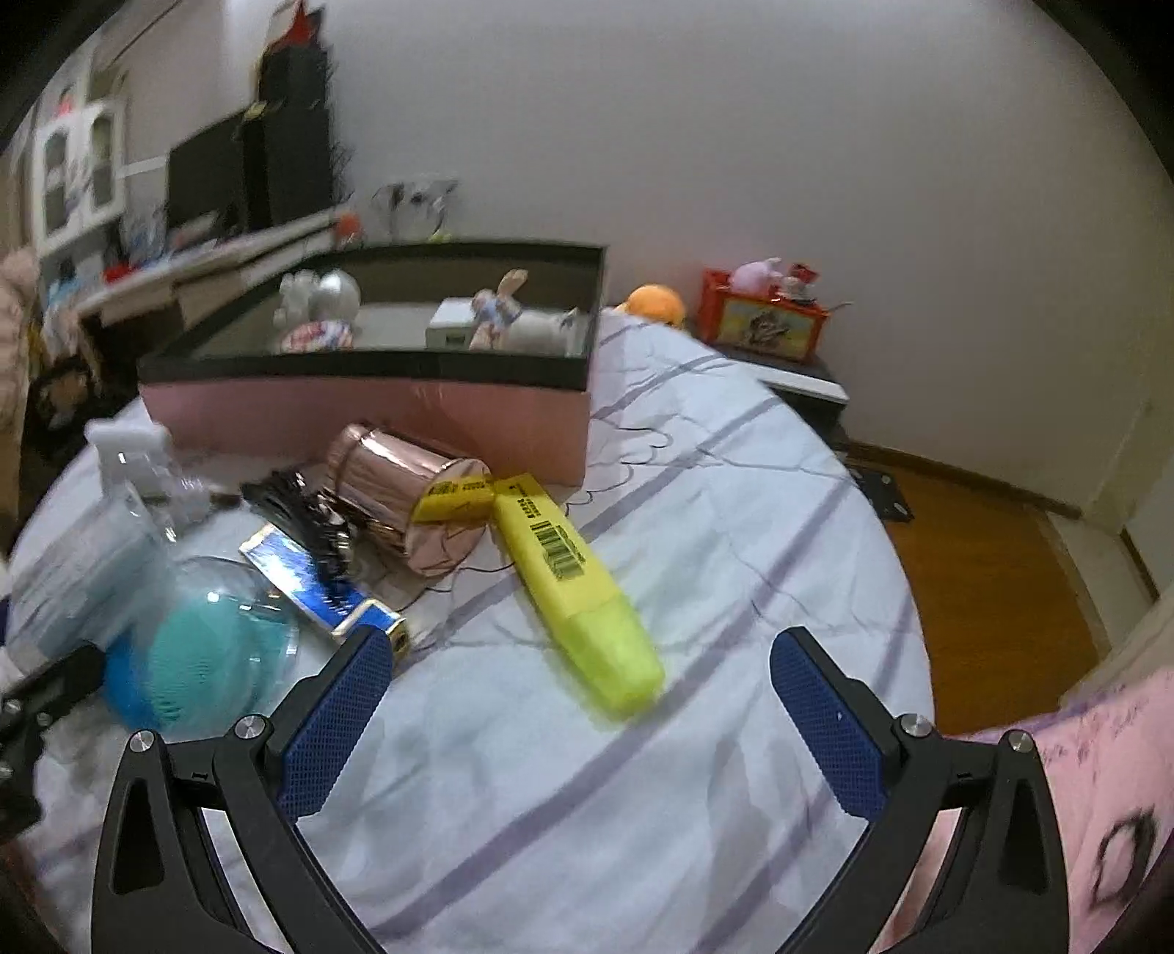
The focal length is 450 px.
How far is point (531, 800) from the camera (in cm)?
9.9
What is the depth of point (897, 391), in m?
1.266
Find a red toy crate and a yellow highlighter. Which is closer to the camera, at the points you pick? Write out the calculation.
Red toy crate: pixel (772, 326), depth ≈ 102.0 cm
Yellow highlighter: pixel (593, 621), depth ≈ 12.8 cm
Comparison: 12.8 < 102.0
Answer: yellow highlighter
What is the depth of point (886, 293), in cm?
105.4
